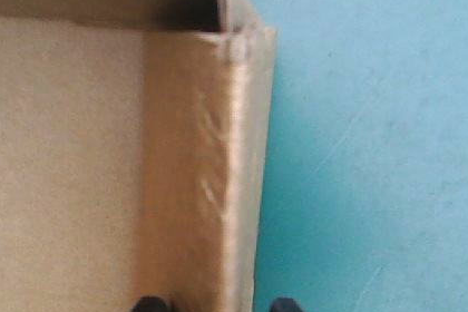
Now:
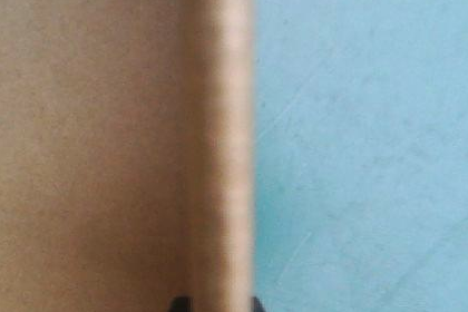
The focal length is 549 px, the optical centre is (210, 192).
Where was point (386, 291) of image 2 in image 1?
out of view
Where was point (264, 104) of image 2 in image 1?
[316, 139]
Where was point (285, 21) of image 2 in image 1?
[329, 54]
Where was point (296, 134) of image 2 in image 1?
[353, 166]
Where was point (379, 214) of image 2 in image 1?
[454, 243]
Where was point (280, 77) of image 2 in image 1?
[329, 110]
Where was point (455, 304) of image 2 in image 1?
out of view
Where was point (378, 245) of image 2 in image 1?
[457, 276]
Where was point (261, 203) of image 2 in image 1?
[323, 240]
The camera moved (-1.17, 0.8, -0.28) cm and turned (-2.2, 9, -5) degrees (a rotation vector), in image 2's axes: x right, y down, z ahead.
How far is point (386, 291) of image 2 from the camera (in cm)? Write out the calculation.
Match in image 1: out of view, so can't triangulate
Depth ≈ 21.9 cm
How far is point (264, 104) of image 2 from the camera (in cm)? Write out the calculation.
Match in image 1: (316, 139)
Lens distortion: small
With the camera's turn undone = (316, 139) rotated by (2.2, -9, 5) degrees = (234, 124)
Shift in x = 234 - 264 = -30 px
Pixels from centre = 234 - 210 = 24 px
Depth = (focal length · move right - pixels from centre · move ahead) / shift = (549 · (-1.17) - 24 · (-0.28)) / (-30) = (-642.33 - (-6.72)) / (-30) = -635.61 / (-30) = 21.2 cm
